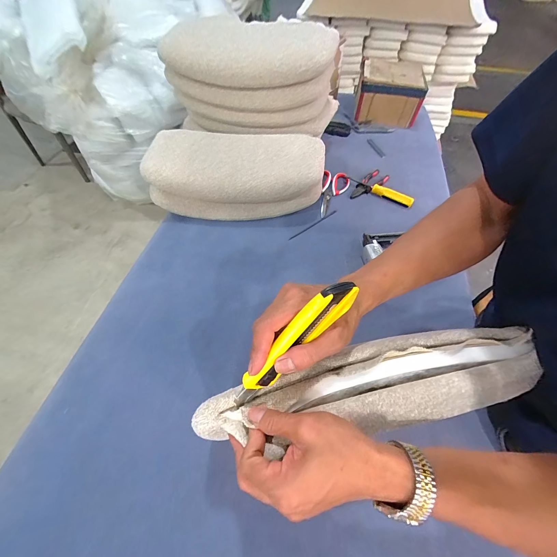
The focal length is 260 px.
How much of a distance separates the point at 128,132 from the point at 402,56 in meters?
1.51

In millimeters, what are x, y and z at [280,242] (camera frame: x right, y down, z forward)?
(5, -90, 646)

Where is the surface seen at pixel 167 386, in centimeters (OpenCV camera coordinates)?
(-19.6, 19.0, 46.3)

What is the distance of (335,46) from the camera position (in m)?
0.59

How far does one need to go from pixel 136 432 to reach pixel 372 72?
1.16m

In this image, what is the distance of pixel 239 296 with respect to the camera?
1.835 ft

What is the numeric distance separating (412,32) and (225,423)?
1.93 m

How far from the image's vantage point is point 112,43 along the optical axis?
116.5 cm

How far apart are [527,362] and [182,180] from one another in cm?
68.5

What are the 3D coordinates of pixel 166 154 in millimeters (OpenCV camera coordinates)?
(-278, -308, 652)

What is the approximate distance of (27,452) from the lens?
396mm

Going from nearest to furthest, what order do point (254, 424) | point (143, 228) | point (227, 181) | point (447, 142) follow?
point (254, 424)
point (227, 181)
point (143, 228)
point (447, 142)

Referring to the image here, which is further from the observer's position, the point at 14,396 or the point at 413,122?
the point at 14,396

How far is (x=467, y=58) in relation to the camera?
1454 millimetres

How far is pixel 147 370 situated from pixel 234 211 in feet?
1.33

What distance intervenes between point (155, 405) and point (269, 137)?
65.5 cm

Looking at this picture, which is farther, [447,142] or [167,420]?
[447,142]

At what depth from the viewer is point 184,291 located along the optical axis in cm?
56.4

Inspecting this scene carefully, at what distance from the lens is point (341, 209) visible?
0.71m

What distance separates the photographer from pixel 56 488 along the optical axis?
0.38 m

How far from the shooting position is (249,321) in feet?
1.75

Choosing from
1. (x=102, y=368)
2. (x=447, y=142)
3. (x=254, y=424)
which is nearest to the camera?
(x=254, y=424)

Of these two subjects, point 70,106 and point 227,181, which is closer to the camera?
point 227,181
